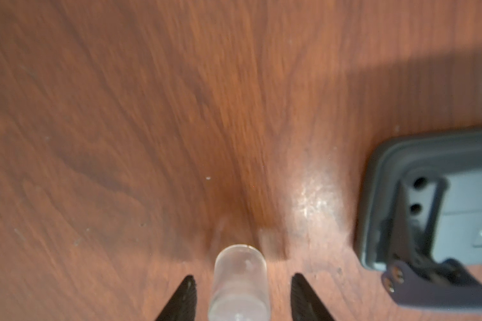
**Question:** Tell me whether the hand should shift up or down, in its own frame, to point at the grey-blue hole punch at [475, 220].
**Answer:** Up.

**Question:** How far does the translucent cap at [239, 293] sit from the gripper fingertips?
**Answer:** 0.012 m.

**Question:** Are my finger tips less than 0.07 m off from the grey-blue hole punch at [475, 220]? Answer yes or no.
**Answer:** No.

